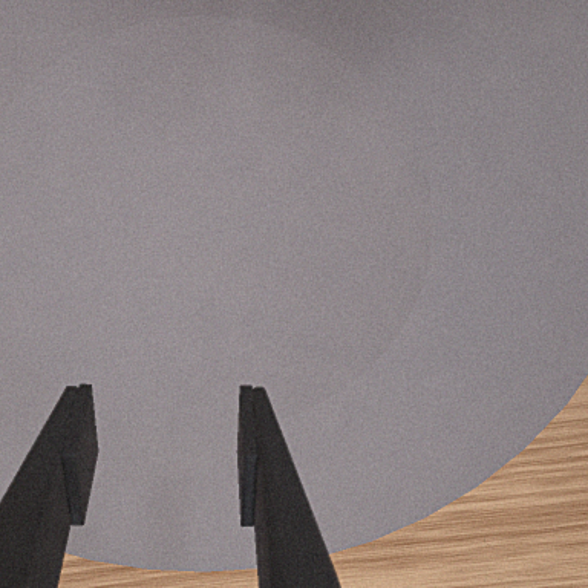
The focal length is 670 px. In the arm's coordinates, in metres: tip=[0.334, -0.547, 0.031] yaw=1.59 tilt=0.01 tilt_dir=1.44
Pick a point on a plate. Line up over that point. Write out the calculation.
Plate: at (207, 247)
Going straight down, the gripper lands at: (178, 232)
Gap right in the image ~ 0.009 m
Gap up in the image ~ -0.005 m
Image right, in the arm's axes = (cos(yaw), sin(yaw)) = (cos(1.59), sin(1.59)) = (-0.019, 1.000)
Image up, in the arm's axes = (-sin(yaw), cos(yaw)) = (-1.000, -0.019)
Move = gap right * image right + gap up * image up = 0.009 * (-0.019, 1.000) + (-0.005) * (-1.000, -0.019) = (0.005, 0.009) m
Target = tip + move = (0.334, -0.547) + (0.005, 0.009) = (0.339, -0.538) m
Length of the move = sqrt(0.005**2 + 0.009**2) = 0.010 m
Lined up to begin with (within 0.02 m)? 0.010 < 0.02, so yes
